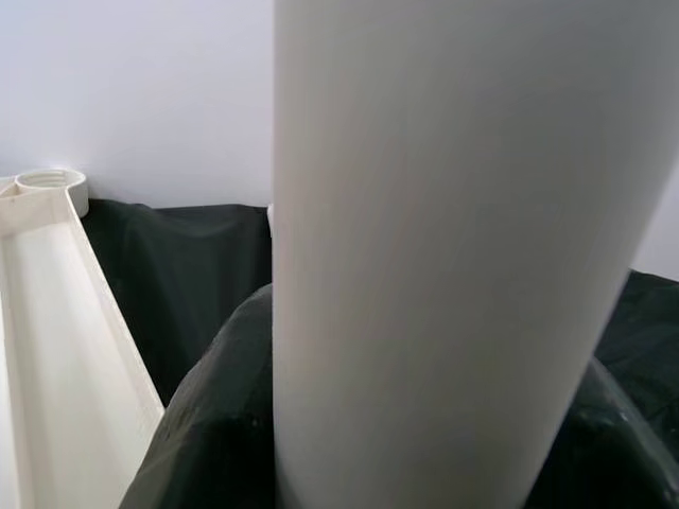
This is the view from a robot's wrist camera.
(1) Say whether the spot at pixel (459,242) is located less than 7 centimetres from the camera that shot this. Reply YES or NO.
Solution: YES
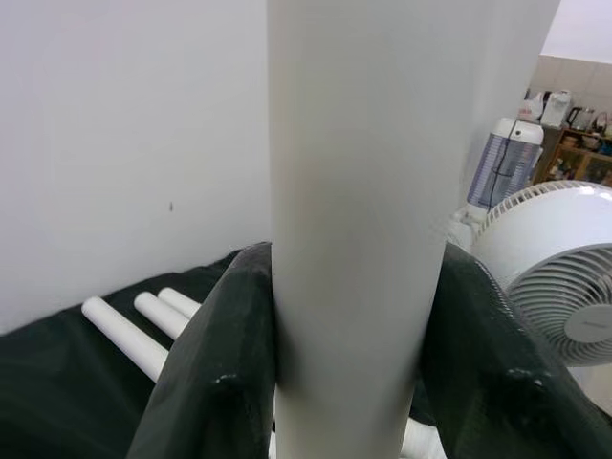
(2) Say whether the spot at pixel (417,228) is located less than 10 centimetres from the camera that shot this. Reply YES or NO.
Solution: YES
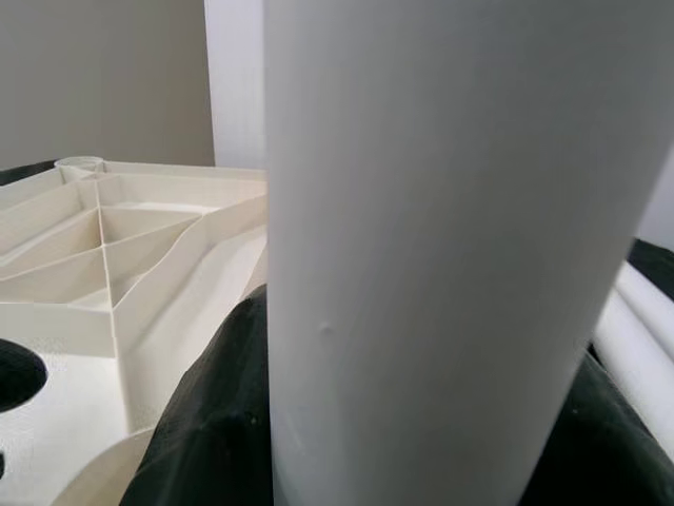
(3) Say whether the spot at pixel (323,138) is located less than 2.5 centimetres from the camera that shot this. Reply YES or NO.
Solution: NO
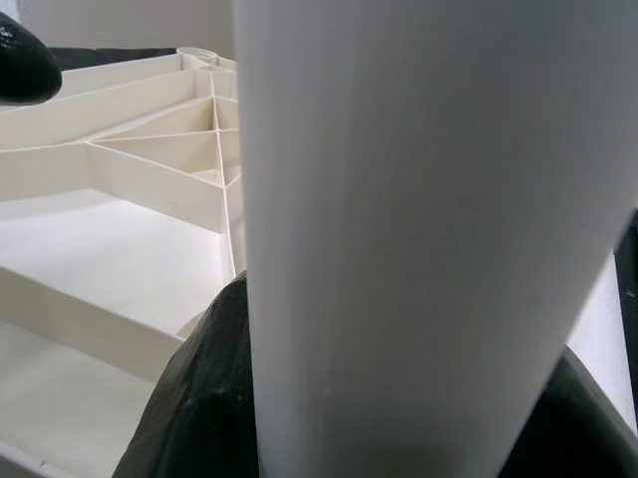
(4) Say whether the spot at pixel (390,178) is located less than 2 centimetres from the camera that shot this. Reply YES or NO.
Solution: NO
